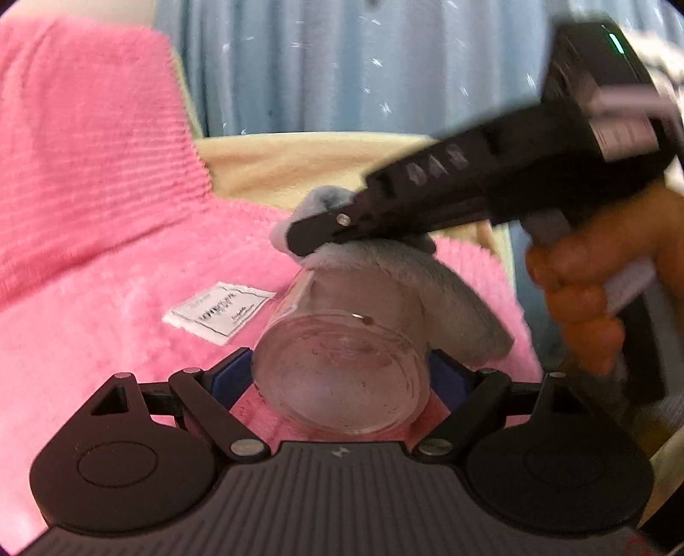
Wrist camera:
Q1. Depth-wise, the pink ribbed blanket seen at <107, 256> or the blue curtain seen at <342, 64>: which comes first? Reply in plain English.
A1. In the comparison between the pink ribbed blanket seen at <107, 256> and the blue curtain seen at <342, 64>, the closer to the camera is the pink ribbed blanket.

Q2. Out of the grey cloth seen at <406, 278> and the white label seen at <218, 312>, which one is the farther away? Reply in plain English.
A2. Between the grey cloth seen at <406, 278> and the white label seen at <218, 312>, the one lying at greater depth is the white label.

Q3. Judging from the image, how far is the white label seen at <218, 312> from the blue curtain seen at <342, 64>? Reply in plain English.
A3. The estimated distance from the blue curtain seen at <342, 64> to the white label seen at <218, 312> is 600 mm.

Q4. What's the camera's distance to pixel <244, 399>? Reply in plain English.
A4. From where the picture was taken, pixel <244, 399> is about 178 mm away.

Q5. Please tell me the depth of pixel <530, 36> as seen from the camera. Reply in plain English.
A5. The distance from the camera to pixel <530, 36> is 457 mm.

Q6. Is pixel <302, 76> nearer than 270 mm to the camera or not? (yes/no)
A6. No

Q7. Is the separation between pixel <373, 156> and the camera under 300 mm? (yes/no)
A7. No

